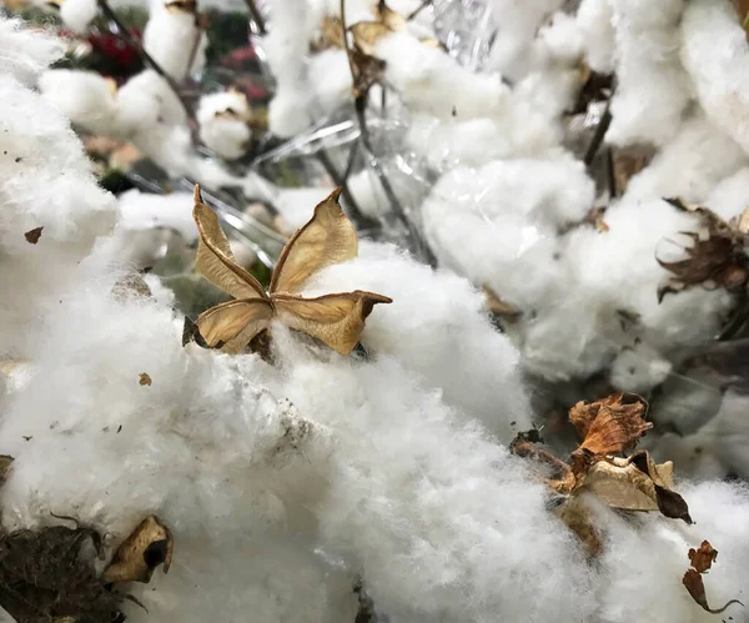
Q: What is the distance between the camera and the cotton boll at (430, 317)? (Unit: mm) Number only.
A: 317
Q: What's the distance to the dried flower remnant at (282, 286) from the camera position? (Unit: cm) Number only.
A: 32.1
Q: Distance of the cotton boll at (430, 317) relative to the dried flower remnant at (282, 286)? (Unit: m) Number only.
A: 0.046
